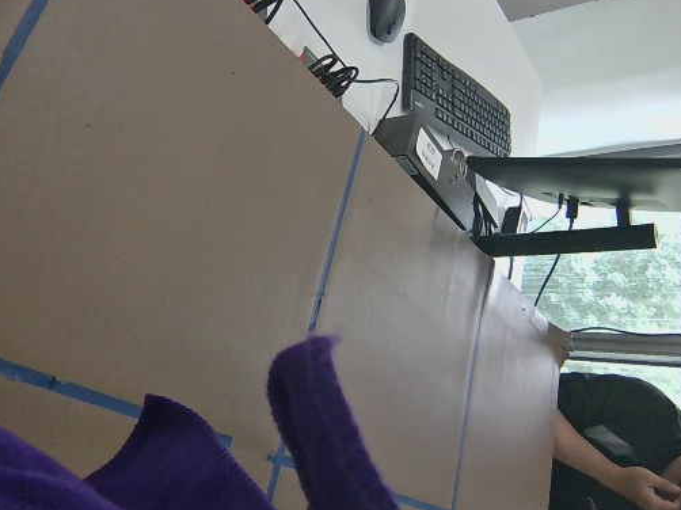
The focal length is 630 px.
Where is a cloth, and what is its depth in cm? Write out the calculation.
Pixel: (341, 482)
Endpoints: (292, 453), (358, 428)
Size in pixels = sqrt((358 - 292)**2 + (453 - 428)**2) = 71 px
True size ~ 1.8 cm
Distance = focal length * true size / size in pixels = 630 * 1.8 / 71 = 16.0 cm
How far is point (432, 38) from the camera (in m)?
1.184
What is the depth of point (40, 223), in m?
0.454
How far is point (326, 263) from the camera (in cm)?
71.5
